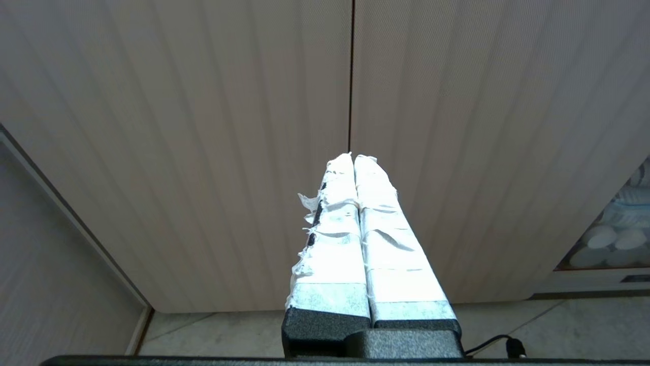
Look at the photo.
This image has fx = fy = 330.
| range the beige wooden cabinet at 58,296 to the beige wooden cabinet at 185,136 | 38 cm |
